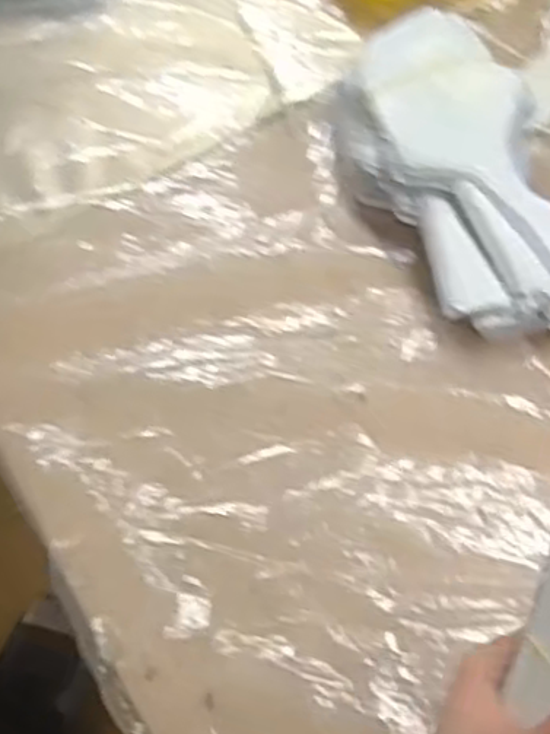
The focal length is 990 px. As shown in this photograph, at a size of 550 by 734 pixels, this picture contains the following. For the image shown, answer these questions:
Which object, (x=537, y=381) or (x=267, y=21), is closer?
(x=537, y=381)

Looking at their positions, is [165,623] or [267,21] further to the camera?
[267,21]

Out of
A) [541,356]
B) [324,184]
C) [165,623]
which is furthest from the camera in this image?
[324,184]

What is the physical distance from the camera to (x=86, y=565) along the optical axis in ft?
1.580

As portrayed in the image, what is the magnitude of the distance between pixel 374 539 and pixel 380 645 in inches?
2.06

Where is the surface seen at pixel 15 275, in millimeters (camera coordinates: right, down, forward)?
(-146, -52, 576)

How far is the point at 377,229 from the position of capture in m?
0.559

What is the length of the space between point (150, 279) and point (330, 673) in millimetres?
244

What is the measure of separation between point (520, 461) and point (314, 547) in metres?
0.109

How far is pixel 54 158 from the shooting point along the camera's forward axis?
0.613 meters

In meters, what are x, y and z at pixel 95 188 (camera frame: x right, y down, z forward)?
(-0.106, -0.105, 0.602)

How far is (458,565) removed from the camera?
1.505 ft

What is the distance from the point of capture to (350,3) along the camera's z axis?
2.193 feet

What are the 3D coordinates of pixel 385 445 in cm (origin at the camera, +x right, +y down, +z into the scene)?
(5.6, 4.0, 49.8)

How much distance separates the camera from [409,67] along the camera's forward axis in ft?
1.800

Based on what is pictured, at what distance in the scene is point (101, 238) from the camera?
1.917ft

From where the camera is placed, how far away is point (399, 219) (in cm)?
55.3

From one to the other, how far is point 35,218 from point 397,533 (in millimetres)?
287

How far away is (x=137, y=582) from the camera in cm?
47.5

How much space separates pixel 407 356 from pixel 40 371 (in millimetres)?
195

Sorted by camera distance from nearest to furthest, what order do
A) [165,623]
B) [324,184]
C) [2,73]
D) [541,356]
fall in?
[165,623]
[541,356]
[324,184]
[2,73]

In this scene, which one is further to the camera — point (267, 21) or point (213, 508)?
point (267, 21)

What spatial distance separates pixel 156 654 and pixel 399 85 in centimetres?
32.3
